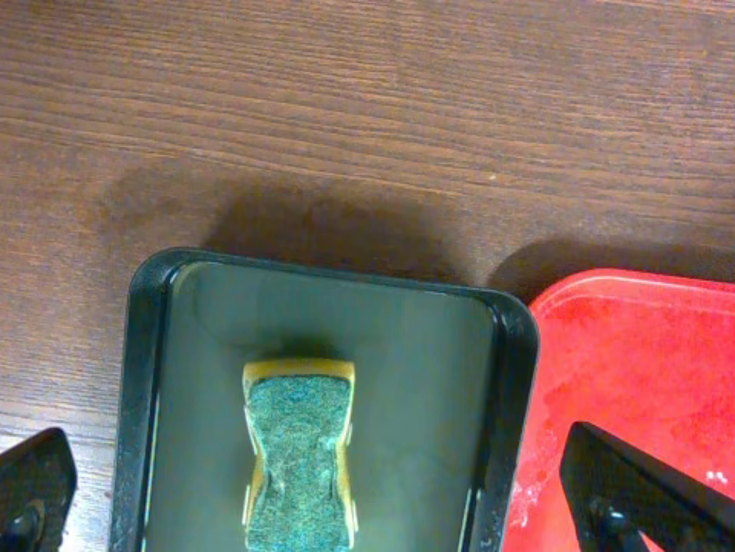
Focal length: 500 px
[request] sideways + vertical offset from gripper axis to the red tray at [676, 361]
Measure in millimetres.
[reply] 190 mm to the right and 84 mm down
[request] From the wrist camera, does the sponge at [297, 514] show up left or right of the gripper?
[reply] left
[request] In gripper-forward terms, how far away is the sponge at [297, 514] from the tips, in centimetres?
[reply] 9.7 cm
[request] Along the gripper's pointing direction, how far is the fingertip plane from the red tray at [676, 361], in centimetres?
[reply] 14.7 cm
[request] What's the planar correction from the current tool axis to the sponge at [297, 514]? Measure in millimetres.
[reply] 11 mm to the left and 141 mm down
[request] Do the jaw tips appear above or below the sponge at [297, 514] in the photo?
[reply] above
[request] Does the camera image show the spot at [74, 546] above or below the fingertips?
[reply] below
